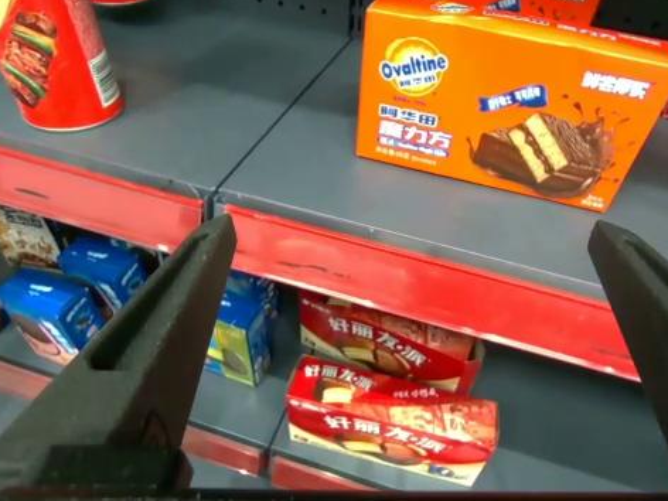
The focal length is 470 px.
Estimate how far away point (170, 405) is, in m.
0.084
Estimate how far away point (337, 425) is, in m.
0.553
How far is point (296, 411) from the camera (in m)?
0.552
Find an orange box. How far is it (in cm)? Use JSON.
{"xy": [520, 96], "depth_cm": 28.2}
